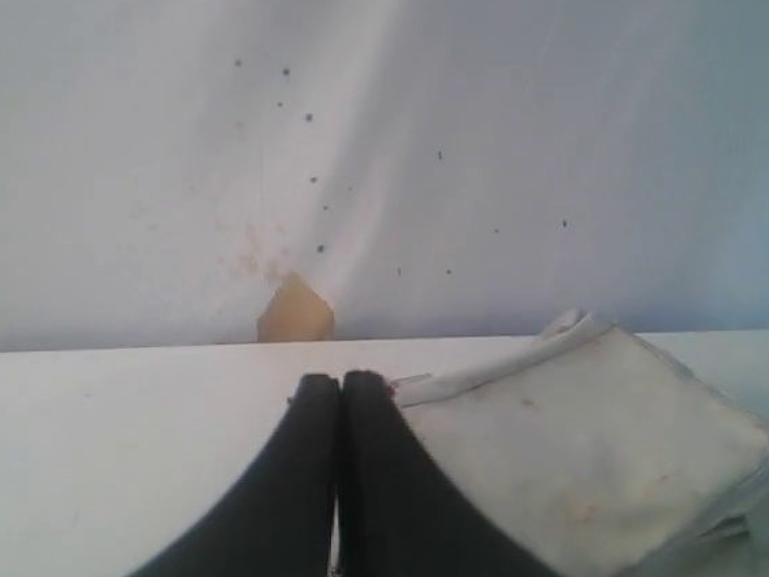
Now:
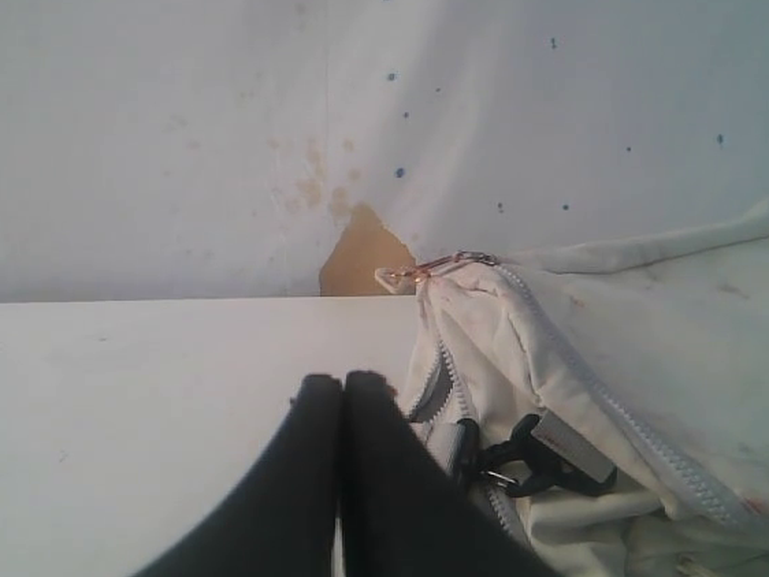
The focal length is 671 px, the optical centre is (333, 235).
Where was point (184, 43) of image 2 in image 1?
[142, 155]
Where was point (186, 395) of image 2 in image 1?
[159, 453]
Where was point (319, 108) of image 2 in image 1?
[255, 203]
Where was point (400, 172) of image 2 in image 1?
[321, 249]
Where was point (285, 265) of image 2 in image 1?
[229, 315]
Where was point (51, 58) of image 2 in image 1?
[29, 165]
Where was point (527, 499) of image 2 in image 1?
hidden
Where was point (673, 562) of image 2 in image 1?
out of view
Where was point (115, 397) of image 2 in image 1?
[105, 455]
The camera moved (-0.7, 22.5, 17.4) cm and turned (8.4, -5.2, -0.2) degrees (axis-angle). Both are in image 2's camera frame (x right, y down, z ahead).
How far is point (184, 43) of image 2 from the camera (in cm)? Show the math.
Same point in image 1: (142, 155)
Lens distortion: small
Without the rotation = (142, 155) rotated by (-8.4, 5.2, 0.2) degrees = (208, 254)
Disparity in y = 254 - 43 = 211 px
Pixels from centre = 254 - 235 = 19 px
Depth = (focal length · move down - pixels from centre · move ahead) / disparity = (671 · 22.5 - 19 · 17.4) / 211 = (15097.5 - 330.6) / 211 = 14766.9 / 211 = 70.0 cm
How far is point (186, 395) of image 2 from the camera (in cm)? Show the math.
Same point in image 1: (159, 453)
Lens distortion: small
Without the rotation = (159, 453) rotated by (-8.4, 5.2, 0.2) degrees = (213, 562)
Disparity in y = 562 - 395 = 167 px
Pixels from centre = 562 - 235 = 327 px
Depth = (focal length · move down - pixels from centre · move ahead) / disparity = (671 · 22.5 - 327 · 17.4) / 167 = (15097.5 - 5689.8) / 167 = 9407.7 / 167 = 56.3 cm
